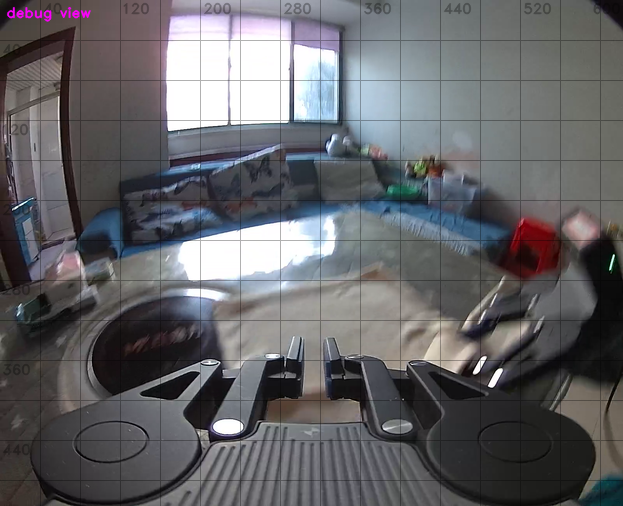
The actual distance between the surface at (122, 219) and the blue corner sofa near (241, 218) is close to 0.82 m.
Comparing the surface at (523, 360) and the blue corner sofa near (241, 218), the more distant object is the blue corner sofa near (241, 218).
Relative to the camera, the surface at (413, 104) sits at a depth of 2.22 m.
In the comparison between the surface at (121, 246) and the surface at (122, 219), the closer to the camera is the surface at (121, 246).
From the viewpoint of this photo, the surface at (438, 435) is 0.05 m away.
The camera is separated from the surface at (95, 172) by 1.53 m.
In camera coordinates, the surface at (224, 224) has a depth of 1.79 m.
